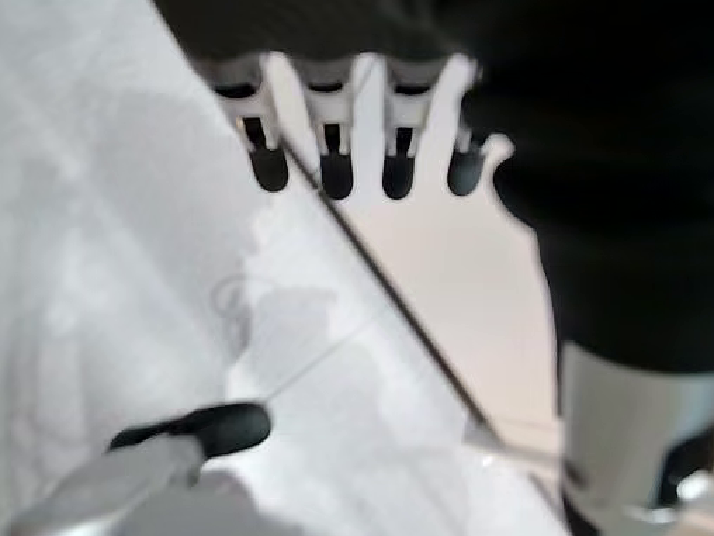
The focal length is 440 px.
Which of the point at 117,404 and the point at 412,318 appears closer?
the point at 117,404

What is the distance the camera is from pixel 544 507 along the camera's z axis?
773 mm

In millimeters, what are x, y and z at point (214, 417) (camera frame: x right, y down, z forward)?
(-165, 173, 502)

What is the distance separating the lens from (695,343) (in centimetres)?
7.4

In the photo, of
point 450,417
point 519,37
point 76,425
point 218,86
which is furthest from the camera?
point 450,417

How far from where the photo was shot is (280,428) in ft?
2.231

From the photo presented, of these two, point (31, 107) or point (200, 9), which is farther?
point (31, 107)

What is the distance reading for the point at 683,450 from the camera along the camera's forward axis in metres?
0.091

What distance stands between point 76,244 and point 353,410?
487 mm

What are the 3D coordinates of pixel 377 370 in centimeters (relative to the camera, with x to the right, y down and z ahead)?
(3.6, 18.0, 75.2)

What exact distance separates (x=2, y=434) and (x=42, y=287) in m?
0.203

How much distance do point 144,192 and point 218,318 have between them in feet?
0.739

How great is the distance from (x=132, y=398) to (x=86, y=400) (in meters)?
0.058

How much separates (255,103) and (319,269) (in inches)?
25.38

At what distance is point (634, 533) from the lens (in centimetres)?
11.2

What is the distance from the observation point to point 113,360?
64.2 cm

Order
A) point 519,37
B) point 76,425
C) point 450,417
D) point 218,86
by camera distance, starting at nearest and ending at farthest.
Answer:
point 519,37, point 218,86, point 76,425, point 450,417

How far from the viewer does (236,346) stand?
693mm

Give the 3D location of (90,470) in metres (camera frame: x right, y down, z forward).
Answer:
(-0.179, 0.136, 0.291)

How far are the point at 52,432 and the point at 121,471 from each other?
0.416 m

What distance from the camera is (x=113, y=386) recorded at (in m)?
0.634

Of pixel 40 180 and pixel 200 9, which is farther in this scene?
pixel 40 180

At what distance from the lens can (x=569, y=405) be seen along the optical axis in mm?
103
